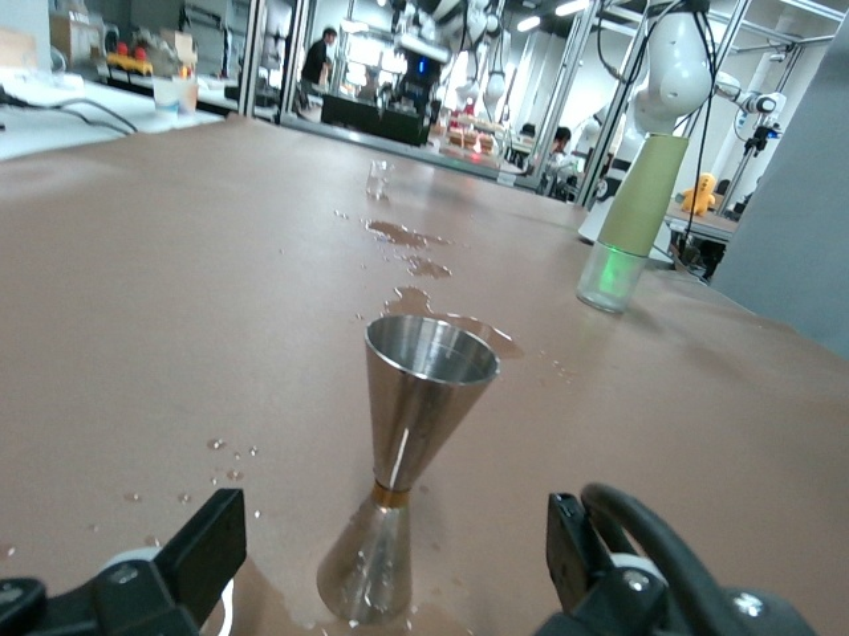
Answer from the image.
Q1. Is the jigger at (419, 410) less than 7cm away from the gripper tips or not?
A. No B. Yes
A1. B.

